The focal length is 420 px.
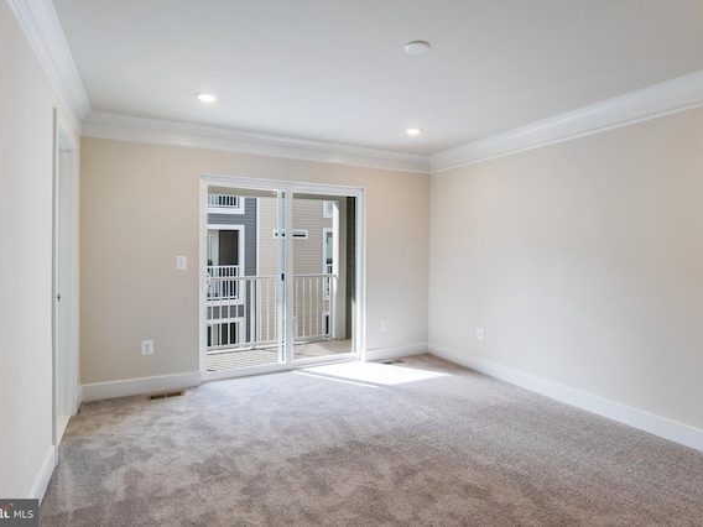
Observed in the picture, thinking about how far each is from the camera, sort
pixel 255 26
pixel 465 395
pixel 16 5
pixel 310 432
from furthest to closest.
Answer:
1. pixel 465 395
2. pixel 310 432
3. pixel 255 26
4. pixel 16 5

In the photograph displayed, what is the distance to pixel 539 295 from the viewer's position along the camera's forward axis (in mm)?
3930

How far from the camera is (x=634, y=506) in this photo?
2.19 m

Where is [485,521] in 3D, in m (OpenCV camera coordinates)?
(0.66, 1.27, 2.05)

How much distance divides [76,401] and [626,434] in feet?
13.9

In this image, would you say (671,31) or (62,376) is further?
(62,376)

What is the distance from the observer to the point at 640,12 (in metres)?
2.06

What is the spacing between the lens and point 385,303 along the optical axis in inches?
200

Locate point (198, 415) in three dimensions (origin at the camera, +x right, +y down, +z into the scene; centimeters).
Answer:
(-123, 122, 334)

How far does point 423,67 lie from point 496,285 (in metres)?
2.50

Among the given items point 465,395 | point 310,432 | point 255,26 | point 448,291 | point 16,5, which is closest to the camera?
point 16,5

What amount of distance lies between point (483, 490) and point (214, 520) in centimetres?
143

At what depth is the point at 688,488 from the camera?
2.36 m

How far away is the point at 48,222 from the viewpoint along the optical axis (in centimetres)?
237

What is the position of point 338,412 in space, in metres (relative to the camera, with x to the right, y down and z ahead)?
(-0.11, 1.23, 3.42)

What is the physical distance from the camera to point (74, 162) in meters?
3.38

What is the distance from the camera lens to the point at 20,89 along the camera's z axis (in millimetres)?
1880

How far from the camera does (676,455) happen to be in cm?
272

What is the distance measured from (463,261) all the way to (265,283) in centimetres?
270

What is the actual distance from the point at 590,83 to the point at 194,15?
8.53 ft

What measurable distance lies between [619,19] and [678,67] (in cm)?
90

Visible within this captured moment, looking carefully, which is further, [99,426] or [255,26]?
[99,426]

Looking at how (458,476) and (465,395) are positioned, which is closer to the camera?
(458,476)
